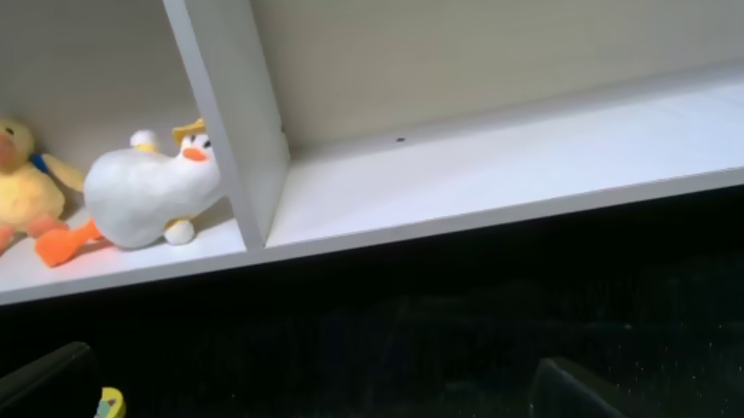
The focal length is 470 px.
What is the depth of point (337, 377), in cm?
32.1
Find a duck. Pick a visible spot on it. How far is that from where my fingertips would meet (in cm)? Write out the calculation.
Where the fingertips would meet: pixel (321, 356), depth ≈ 9.9 cm
Duck: pixel (14, 186), depth ≈ 42.0 cm
Forward = object depth - fingertip depth = 42.0 - 9.9 = 32.1 cm
Right of the fingertips ≈ -27.7 cm
Down from the fingertips ≈ -5.5 cm
Distance = sqrt(forward^2 + right^2 + down^2) = sqrt(32.1^2 + (-27.7)^2 + (-5.5)^2) = 42.8 cm
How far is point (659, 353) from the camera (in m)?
0.282
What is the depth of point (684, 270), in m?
0.335
